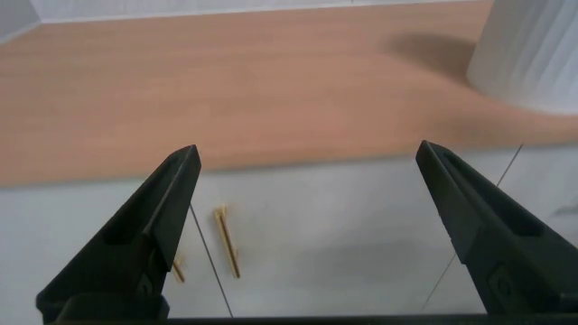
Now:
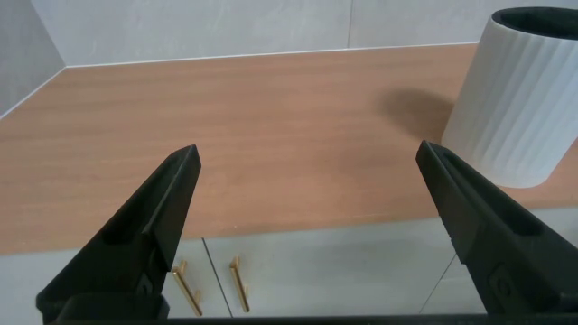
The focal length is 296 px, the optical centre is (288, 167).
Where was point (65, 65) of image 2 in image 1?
[40, 19]
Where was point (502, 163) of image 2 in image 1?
[551, 82]
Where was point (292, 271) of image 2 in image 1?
[291, 226]
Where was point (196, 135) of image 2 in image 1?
[179, 74]
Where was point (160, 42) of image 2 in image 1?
out of view
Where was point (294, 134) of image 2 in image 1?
[293, 71]
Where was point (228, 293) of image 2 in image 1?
[216, 256]
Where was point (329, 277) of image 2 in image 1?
[335, 236]
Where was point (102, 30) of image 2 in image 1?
out of view
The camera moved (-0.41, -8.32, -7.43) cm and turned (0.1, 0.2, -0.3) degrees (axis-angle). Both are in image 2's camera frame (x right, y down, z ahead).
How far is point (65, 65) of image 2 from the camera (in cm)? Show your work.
Same point in image 1: (40, 19)
Lens distortion: small
Corrected for the turn = (40, 19) rotated by (-0.1, -0.2, 0.3) degrees = (39, 18)
Parallax in y = 18 - 65 = -47 px
Pixels from centre = 18 - 167 = -149 px
Depth = (focal length × move down - pixels from centre × move ahead) / parallax = (296 × (-8.32) - (-149) × (-7.43)) / (-47) = (-2462.72 - 1107.07) / (-47) = -3569.79 / (-47) = 76.0 cm
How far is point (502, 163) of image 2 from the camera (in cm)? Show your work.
Same point in image 1: (551, 82)
Lens distortion: small
Corrected for the turn = (551, 82) rotated by (-0.1, -0.2, 0.3) degrees = (549, 84)
Parallax in y = 84 - 163 = -79 px
Pixels from centre = 84 - 167 = -83 px
Depth = (focal length × move down - pixels from centre × move ahead) / parallax = (296 × (-8.32) - (-83) × (-7.43)) / (-79) = (-2462.72 - 616.69) / (-79) = -3079.41 / (-79) = 39.0 cm
